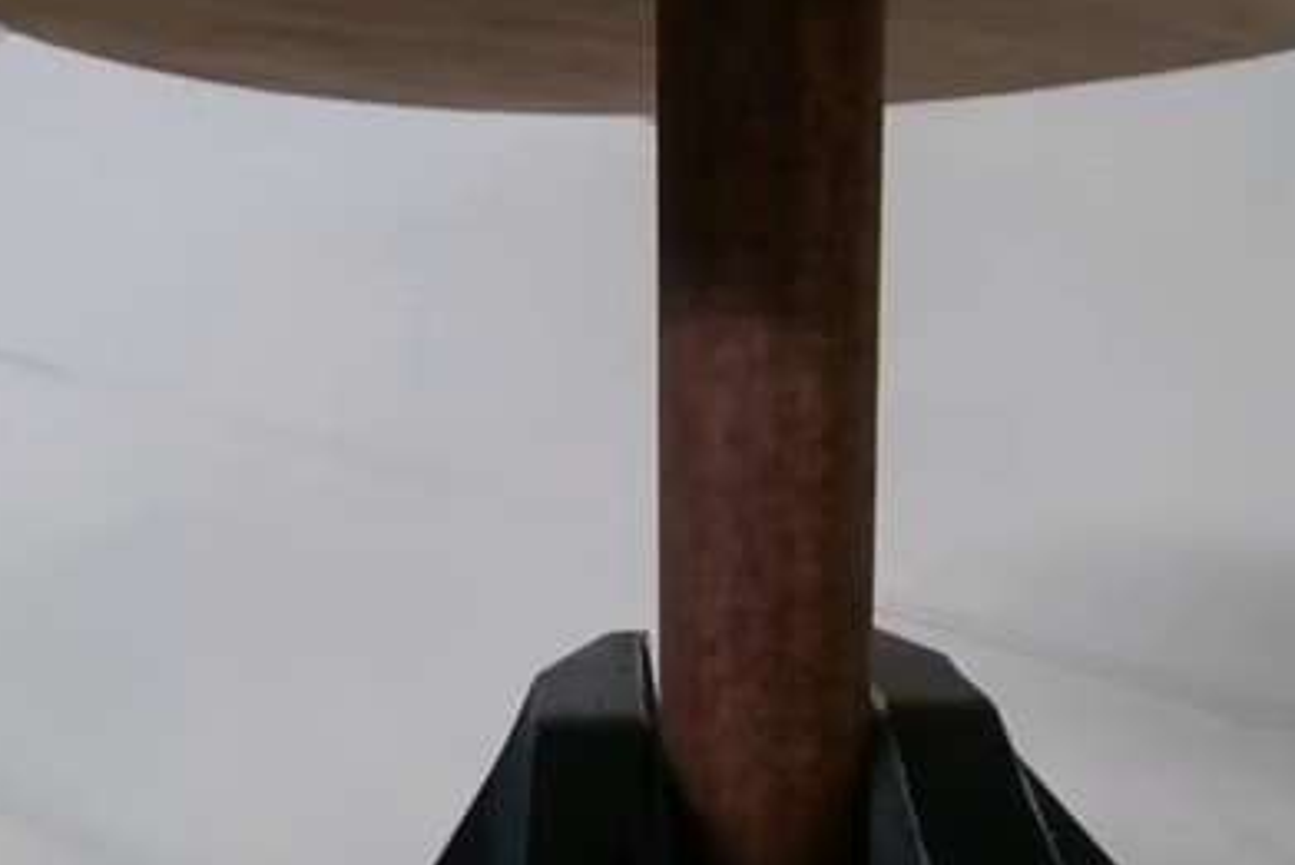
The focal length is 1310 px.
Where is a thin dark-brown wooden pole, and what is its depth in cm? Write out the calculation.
Location: (766, 28)
Opposite edges: (660, 644), (869, 644)
Span in the image = 869 − 660 = 209 px
Physical span ≈ 1.1 cm
Distance from the camera = focal length × physical span ÷ span in the image = 1310 × 1.1 ÷ 209 = 6.9 cm
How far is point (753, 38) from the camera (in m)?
0.072
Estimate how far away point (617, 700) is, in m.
0.079
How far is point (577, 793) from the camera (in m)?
0.070
